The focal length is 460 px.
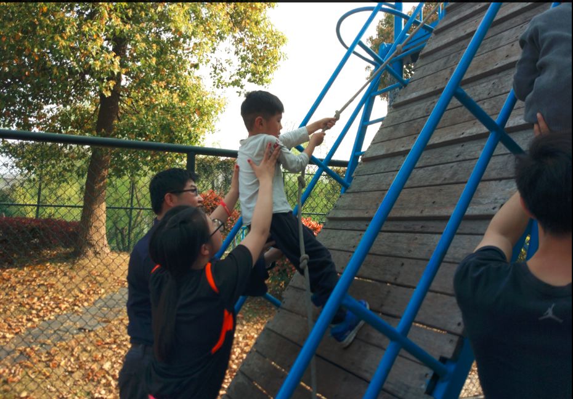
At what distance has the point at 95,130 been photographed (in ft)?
33.9

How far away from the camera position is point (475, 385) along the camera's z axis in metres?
5.48

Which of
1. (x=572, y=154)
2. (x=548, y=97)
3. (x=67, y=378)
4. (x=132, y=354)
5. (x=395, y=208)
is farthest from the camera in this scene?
(x=67, y=378)

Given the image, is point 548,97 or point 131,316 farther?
point 131,316

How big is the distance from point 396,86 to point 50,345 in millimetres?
5034

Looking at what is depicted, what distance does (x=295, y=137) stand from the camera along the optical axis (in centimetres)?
250

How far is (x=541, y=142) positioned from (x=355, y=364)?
1.42m

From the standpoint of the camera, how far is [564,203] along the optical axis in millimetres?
1031

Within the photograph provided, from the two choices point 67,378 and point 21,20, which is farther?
point 21,20

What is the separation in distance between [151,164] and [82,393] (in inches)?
180

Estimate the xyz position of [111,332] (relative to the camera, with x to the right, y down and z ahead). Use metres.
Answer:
(-2.30, 1.75, 6.07)

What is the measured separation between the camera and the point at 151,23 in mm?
9312

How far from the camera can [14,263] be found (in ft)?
22.8

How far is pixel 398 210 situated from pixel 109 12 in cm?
819

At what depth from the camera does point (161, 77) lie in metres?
9.65

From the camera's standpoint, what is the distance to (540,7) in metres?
2.94

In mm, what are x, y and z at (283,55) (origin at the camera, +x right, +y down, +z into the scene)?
(-87, -3716, 11867)

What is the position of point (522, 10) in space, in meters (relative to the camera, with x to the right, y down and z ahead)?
(1.57, -1.25, 3.06)

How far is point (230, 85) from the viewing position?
38.1 ft

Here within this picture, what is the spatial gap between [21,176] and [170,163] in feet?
7.58

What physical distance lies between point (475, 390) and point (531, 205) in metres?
4.96

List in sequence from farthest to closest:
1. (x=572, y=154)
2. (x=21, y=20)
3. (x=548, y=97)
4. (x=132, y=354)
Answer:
(x=21, y=20) > (x=132, y=354) > (x=548, y=97) > (x=572, y=154)
